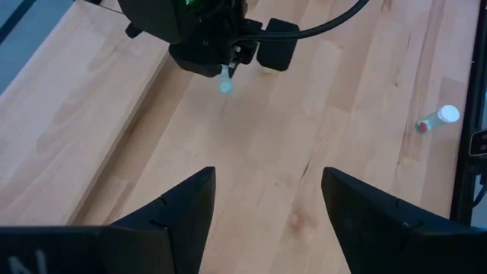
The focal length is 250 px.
the white cap at pixel (449, 113) distance from fingertips:
389 millimetres
